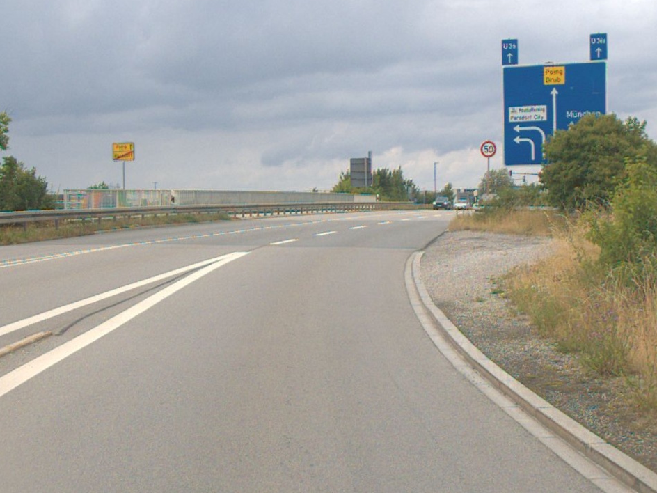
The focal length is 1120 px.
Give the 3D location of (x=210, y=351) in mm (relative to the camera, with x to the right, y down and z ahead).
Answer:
(-1208, 1024, 11474)

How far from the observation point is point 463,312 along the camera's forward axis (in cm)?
1459

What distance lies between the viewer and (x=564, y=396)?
28.8 feet

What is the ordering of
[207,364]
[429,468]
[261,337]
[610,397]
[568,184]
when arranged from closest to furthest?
[429,468]
[610,397]
[207,364]
[261,337]
[568,184]

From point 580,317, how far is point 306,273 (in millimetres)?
10236

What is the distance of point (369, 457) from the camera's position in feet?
22.8

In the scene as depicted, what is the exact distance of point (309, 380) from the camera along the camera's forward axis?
970cm

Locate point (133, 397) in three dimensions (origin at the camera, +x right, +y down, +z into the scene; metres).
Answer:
(-1.53, 1.13, 8.82)

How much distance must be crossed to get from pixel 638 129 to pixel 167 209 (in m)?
19.8

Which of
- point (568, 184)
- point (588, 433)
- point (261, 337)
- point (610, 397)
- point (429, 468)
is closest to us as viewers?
point (429, 468)

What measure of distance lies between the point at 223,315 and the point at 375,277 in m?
6.52

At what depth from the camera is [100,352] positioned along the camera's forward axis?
441 inches

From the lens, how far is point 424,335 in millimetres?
12968

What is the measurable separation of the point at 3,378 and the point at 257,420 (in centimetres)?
272

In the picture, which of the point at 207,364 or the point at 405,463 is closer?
the point at 405,463

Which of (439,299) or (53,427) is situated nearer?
(53,427)

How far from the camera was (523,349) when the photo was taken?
11.2 metres

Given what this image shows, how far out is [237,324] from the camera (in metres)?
13.9

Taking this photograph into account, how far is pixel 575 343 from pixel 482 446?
3713 millimetres

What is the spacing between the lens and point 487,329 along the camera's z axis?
13.1 m

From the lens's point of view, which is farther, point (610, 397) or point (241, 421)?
point (610, 397)

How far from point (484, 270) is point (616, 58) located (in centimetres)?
2158

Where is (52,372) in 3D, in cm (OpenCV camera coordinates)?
(-247, 107, 999)
